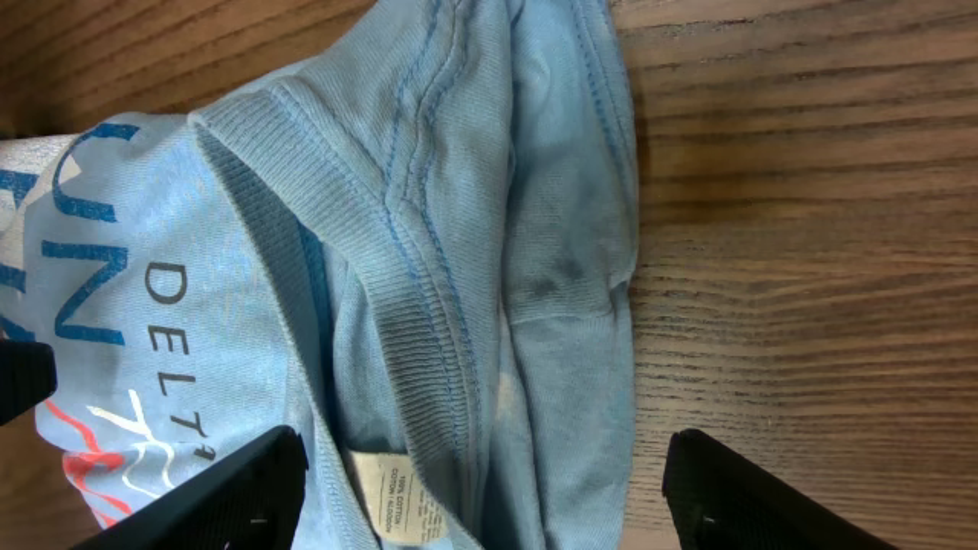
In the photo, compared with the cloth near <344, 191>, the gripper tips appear lower.
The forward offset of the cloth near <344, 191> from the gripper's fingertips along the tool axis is 0.023 m.
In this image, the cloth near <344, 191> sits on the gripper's left.
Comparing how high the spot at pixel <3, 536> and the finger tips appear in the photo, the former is lower.
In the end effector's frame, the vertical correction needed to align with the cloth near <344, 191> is 0.045 m up.
